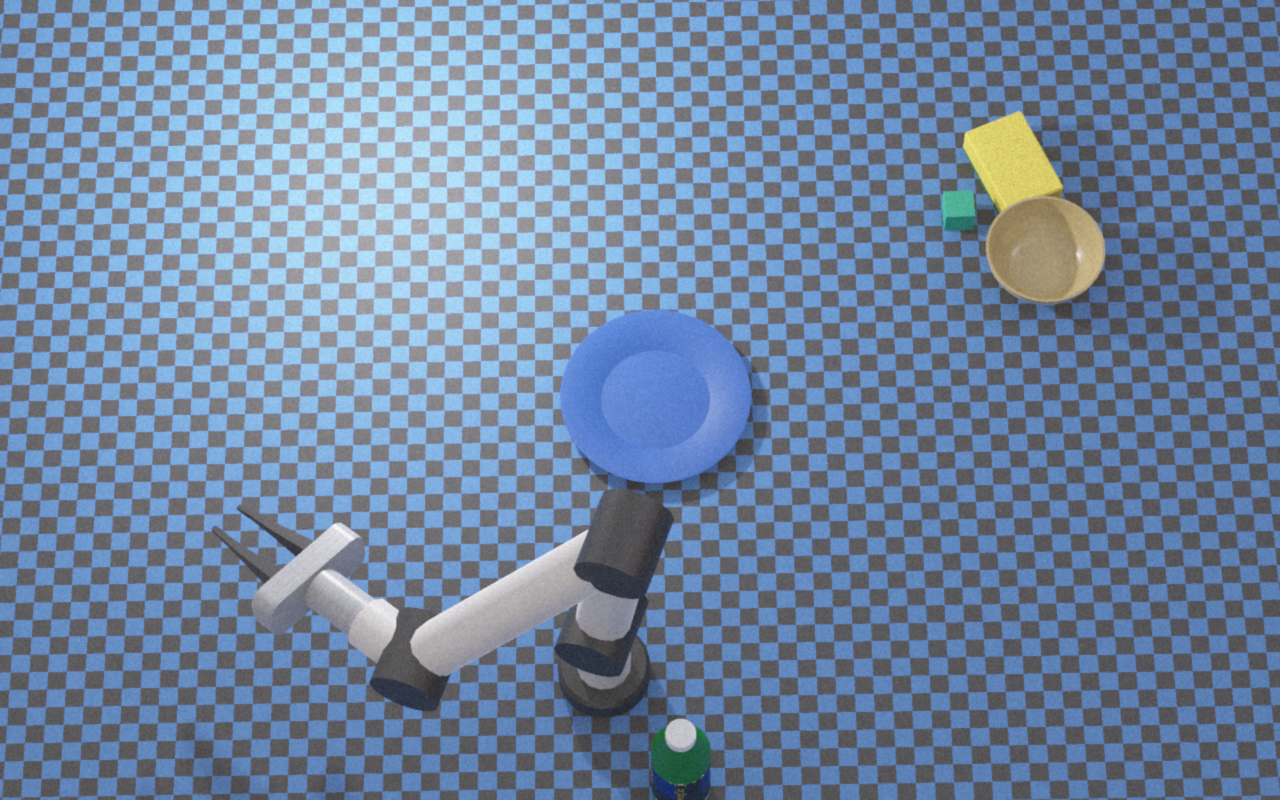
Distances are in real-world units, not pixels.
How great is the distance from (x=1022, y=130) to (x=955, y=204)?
0.390ft

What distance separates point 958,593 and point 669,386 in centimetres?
38.8

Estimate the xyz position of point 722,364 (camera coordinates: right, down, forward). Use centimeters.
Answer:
(9.0, -3.9, 381.6)

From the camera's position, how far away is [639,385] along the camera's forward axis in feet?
12.516

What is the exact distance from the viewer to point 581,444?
377.5 cm

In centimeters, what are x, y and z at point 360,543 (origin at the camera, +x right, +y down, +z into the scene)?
(-28.6, 14.7, 360.5)

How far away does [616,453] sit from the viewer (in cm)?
377.4

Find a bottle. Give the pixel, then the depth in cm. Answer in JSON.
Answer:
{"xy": [680, 762], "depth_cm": 349.0}

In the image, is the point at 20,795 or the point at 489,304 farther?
the point at 489,304

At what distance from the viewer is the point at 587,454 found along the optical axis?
377.0cm

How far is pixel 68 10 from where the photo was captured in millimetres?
4029

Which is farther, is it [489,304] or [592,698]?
[489,304]

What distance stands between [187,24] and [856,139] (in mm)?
776

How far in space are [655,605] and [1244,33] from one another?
966 millimetres

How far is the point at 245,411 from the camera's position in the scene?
3.812m

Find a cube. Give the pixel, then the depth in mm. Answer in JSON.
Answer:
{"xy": [958, 210], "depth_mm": 3869}

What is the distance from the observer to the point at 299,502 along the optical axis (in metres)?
3.765

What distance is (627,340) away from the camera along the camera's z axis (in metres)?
3.831
